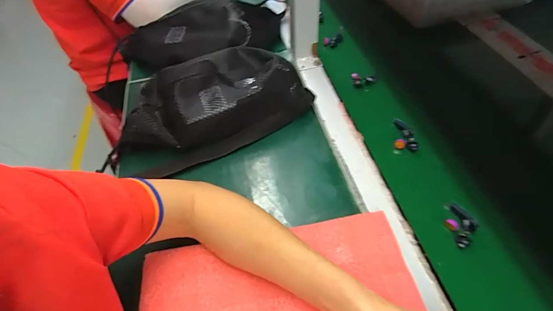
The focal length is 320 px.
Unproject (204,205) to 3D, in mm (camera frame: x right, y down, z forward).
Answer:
(-71, 50, 318)

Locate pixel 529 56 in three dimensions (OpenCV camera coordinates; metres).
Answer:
(0.420, -0.164, 0.532)

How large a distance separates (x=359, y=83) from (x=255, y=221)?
0.319 metres

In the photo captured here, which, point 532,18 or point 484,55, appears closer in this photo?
point 484,55

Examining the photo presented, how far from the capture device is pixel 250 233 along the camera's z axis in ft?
0.981

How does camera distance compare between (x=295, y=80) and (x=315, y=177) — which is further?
(x=295, y=80)

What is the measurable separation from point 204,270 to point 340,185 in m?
0.187

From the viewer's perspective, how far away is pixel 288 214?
38.1 cm

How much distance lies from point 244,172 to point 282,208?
7.0 centimetres

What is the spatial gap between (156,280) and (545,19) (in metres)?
1.019

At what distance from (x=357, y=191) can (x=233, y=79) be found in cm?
22.7

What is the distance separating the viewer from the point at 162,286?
0.327 meters

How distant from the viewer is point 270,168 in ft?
1.389

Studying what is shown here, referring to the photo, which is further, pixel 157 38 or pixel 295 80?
pixel 157 38

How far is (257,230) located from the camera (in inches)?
11.81

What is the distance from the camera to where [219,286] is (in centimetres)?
32.3

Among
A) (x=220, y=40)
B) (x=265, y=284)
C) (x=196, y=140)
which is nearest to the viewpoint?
(x=265, y=284)

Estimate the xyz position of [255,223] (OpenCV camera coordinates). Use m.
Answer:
(-0.020, 0.064, 0.306)

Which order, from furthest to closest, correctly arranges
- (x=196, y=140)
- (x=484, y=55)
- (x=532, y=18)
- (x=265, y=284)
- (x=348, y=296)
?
(x=532, y=18)
(x=484, y=55)
(x=196, y=140)
(x=265, y=284)
(x=348, y=296)

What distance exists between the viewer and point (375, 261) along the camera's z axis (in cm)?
32.6

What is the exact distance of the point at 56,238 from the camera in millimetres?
206

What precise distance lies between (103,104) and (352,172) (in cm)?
80.8

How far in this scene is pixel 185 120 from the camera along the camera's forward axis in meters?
0.424
